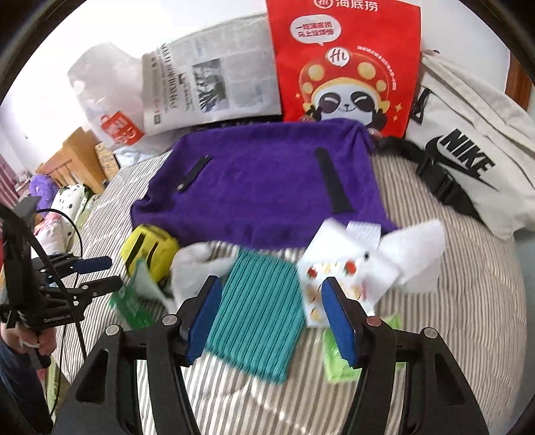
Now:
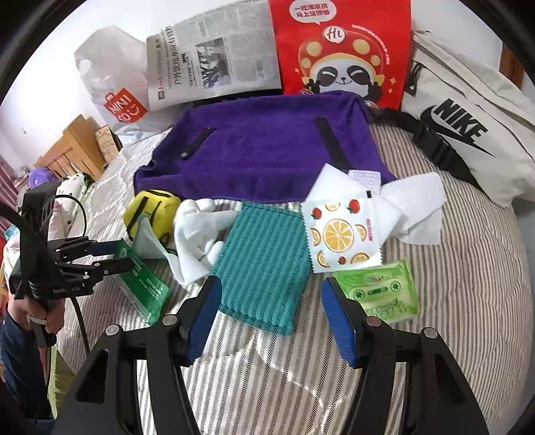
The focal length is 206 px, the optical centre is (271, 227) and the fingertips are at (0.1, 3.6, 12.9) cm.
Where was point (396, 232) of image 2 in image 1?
[392, 285]
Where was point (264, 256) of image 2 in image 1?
[259, 309]
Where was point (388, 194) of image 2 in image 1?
[387, 248]
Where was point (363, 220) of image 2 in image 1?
[359, 281]
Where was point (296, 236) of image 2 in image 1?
[291, 290]
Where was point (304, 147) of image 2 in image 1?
[303, 184]
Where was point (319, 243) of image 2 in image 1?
[313, 300]
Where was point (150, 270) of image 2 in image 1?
[148, 312]
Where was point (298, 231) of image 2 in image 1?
[294, 284]
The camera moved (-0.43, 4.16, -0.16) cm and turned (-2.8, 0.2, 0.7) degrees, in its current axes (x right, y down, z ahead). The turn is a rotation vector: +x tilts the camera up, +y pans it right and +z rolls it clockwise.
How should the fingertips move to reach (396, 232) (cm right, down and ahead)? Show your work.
Match in image 1: (392, 285)
Lens distortion: too large to triangulate
Depth ≈ 17.3 cm
Right of the camera ≈ 12.0 cm
Down from the camera ≈ 0.4 cm
From the fingertips = (right, down, depth) - fingertips = (12.0, 0.4, 17.3) - (0.1, 3.6, 12.9) = (11.9, -3.2, 4.4) cm
Would closing now pinch that exact spot? no
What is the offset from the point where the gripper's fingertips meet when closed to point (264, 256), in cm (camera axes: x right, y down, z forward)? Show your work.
Match in image 1: (259, 309)
Lens distortion: too large to triangulate
Depth ≈ 18.7 cm
Right of the camera = (x - centre x) * depth / focal length = (264 - 271) * 18.7 / 206 = -0.6 cm
Down from the camera = (y - centre y) * depth / focal length = (256 - 227) * 18.7 / 206 = 2.6 cm
From the fingertips = (right, down, depth) - fingertips = (-0.6, 2.6, 18.7) - (0.1, 3.6, 12.9) = (-0.7, -1.0, 5.8) cm
Would closing now pinch that exact spot? no
